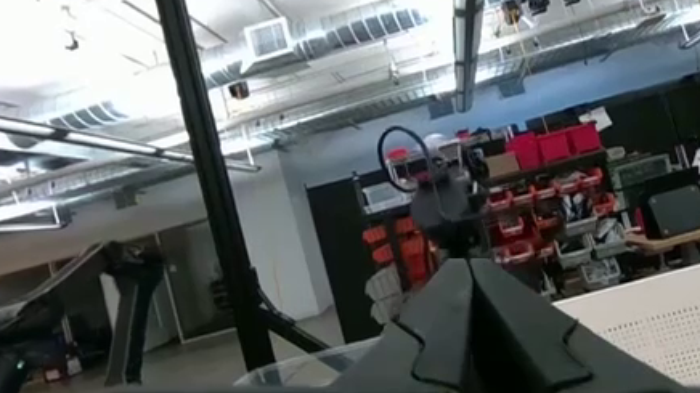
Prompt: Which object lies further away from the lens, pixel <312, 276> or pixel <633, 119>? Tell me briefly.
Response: Pixel <312, 276> is deeper.

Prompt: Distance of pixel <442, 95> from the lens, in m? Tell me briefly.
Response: Close to 4.94 metres.

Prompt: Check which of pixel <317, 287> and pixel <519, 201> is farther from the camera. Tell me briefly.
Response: pixel <317, 287>

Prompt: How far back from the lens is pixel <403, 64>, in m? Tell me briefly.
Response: Close to 4.91 metres.

